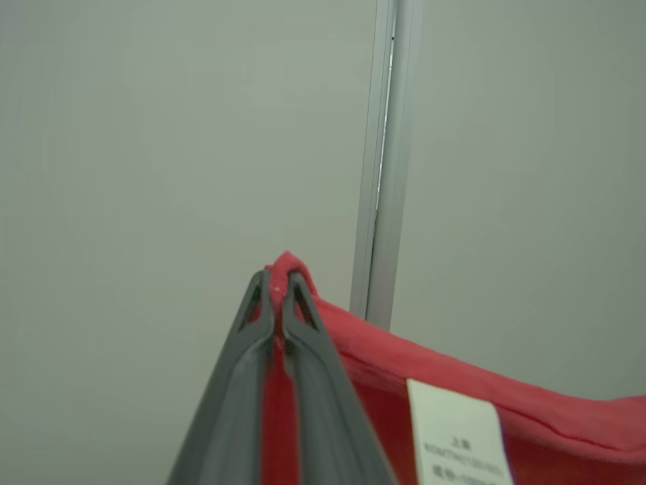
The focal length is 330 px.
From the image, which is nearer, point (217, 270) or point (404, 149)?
point (217, 270)

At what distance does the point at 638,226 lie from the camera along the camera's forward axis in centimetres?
72.3

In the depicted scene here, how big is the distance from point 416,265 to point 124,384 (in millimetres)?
490

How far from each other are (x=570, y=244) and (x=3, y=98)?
3.057 ft

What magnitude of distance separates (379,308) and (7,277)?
0.539 m

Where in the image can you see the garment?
(560, 431)

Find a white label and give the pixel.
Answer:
[455,435]

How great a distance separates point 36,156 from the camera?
0.376 metres

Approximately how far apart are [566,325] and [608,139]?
365 mm

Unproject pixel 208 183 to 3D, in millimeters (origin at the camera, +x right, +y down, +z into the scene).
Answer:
(-160, -83, 450)

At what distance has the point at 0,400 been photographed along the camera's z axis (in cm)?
38.2

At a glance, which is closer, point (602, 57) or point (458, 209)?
point (458, 209)

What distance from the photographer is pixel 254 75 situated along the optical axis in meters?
0.457

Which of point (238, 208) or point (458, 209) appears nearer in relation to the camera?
point (238, 208)

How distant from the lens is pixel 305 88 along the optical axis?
0.483m

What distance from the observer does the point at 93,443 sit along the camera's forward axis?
0.429 metres

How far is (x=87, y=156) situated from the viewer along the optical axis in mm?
395

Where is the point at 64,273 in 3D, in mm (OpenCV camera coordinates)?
(-344, 40, 398)

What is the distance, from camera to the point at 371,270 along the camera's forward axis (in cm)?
54.7
